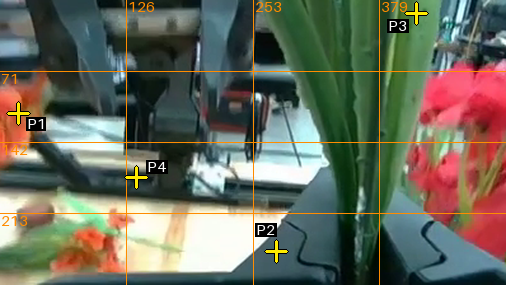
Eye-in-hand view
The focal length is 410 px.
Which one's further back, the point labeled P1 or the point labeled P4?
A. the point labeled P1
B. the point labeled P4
B.
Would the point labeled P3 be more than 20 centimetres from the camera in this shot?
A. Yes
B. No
B.
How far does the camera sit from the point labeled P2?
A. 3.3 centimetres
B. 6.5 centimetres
B.
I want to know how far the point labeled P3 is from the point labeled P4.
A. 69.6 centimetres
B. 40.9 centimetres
A.
